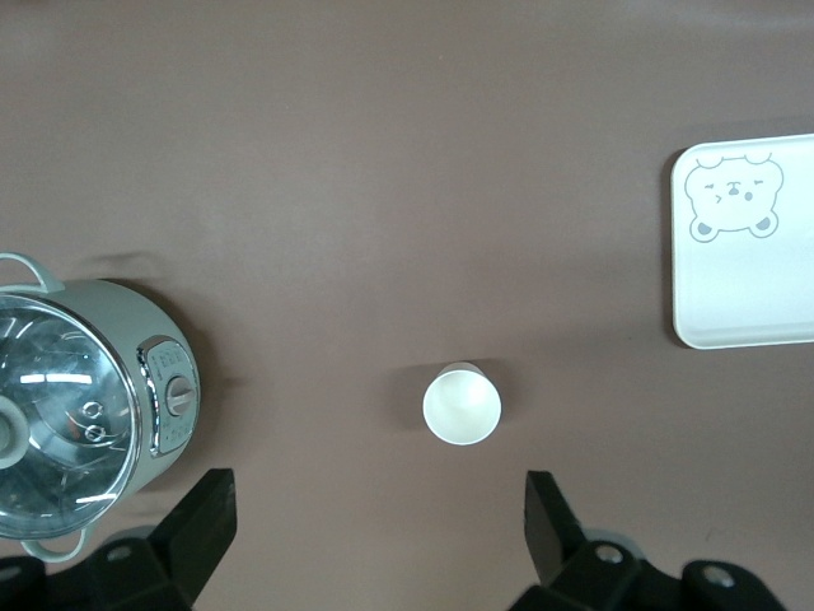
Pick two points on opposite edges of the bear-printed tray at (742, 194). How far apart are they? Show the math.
Real span ≈ 22.1 cm
Opposite edges: (742, 140), (742, 345)
Span in the image = 345 − 140 = 205 px
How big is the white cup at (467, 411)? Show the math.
Real span ≈ 7.6 cm
Opposite edges: (435, 379), (489, 433)
Span in the image = √((489 − 435)² + (433 − 379)²) = 76 px
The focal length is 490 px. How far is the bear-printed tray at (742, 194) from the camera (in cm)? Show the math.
Depth = focal length × real span / span in the image = 490 × 22.1 / 205 = 52.8 cm
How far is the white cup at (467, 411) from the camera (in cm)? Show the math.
Depth = focal length × real span / span in the image = 490 × 7.6 / 76 = 49.0 cm
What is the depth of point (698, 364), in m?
0.554
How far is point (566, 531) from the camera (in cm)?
11.6
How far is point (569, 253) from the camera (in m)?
0.547
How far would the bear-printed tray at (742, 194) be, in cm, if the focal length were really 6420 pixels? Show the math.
Depth = focal length × real span / span in the image = 6420 × 22.1 / 205 = 692.1 cm
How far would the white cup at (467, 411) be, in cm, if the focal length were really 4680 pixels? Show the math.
Depth = focal length × real span / span in the image = 4680 × 7.6 / 76 = 468.0 cm
